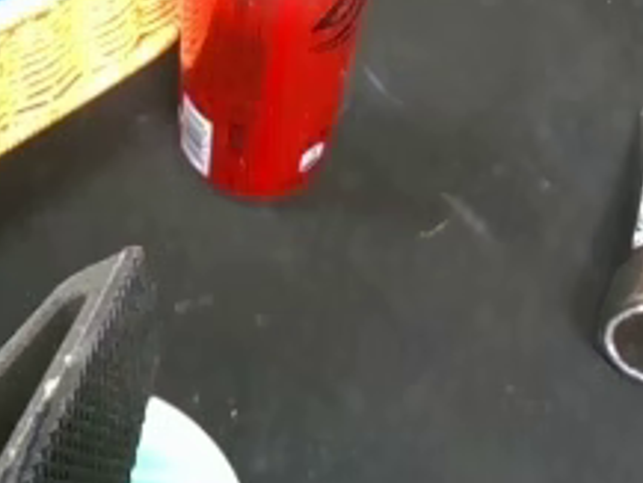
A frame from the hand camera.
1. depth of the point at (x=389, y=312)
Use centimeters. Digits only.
35.4
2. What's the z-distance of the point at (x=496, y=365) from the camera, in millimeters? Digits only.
350
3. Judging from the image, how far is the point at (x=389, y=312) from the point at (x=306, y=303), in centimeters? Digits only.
3.1
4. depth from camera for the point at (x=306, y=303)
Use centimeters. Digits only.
35.1
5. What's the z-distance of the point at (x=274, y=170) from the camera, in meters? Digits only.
0.356
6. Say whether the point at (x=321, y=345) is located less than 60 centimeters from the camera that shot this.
Yes
